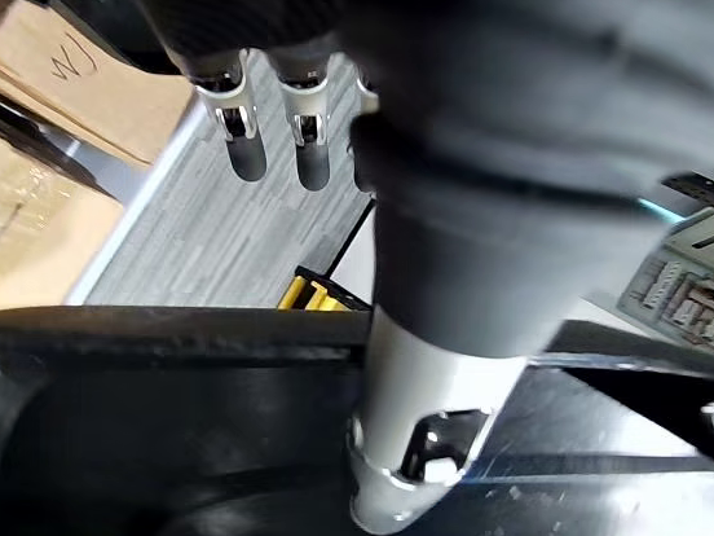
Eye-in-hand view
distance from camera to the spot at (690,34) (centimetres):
5
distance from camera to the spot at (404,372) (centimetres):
8
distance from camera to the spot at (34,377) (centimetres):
13
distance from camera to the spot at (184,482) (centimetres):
14
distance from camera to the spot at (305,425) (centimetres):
14
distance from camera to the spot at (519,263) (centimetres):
6
